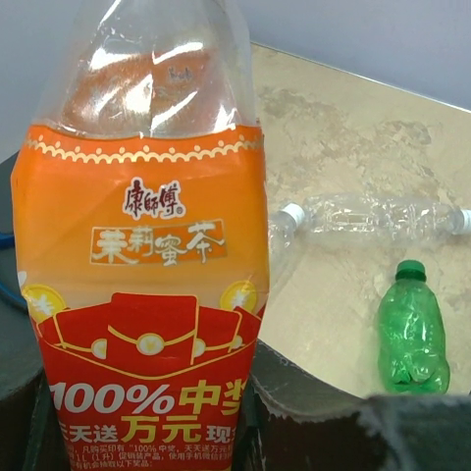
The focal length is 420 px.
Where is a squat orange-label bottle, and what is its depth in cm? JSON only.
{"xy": [142, 213], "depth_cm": 7.7}
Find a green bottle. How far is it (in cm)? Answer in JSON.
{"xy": [413, 367], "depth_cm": 40.6}
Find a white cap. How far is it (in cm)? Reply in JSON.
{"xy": [292, 210], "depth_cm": 53.6}
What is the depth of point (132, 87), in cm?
8.2
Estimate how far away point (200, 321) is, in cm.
8.0
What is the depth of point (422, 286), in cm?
46.5
